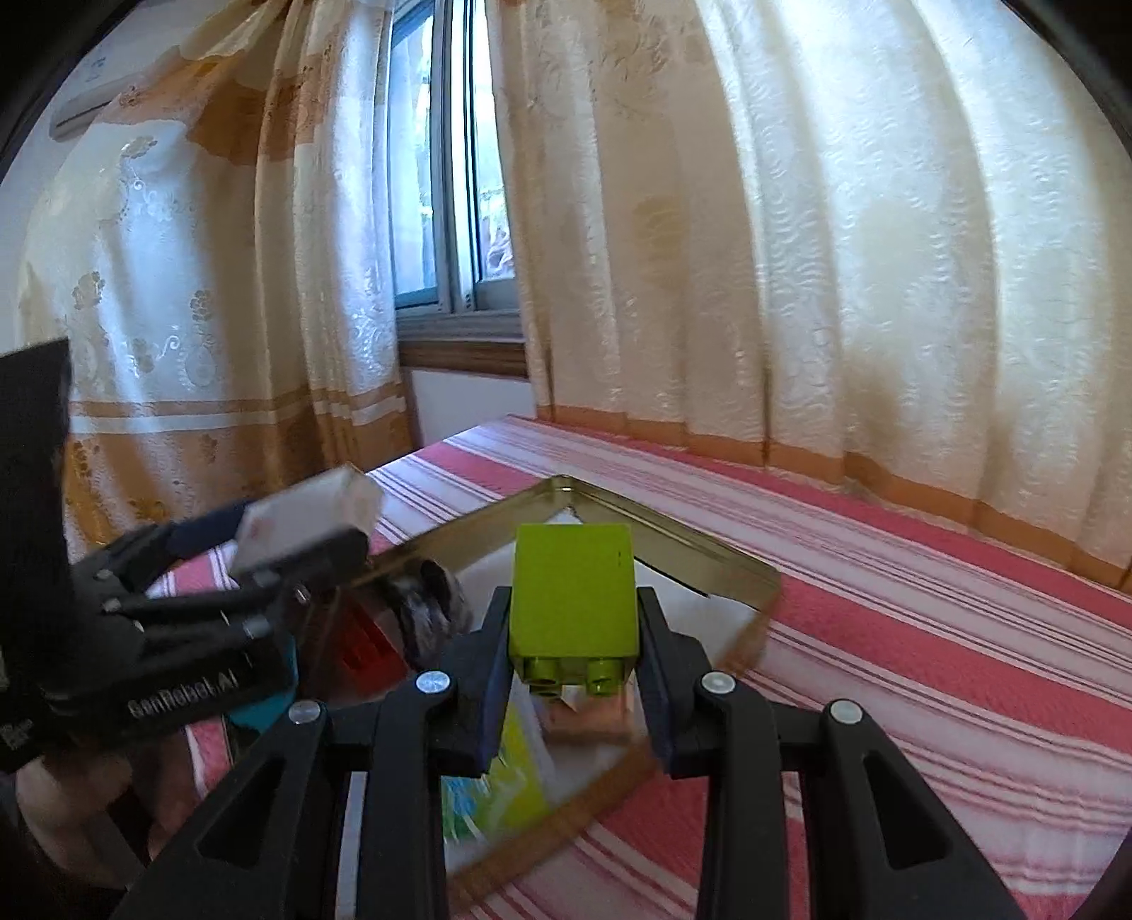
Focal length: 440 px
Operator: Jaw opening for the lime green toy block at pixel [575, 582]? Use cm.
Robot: 3.1 centimetres
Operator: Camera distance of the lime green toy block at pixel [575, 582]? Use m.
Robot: 0.107 metres
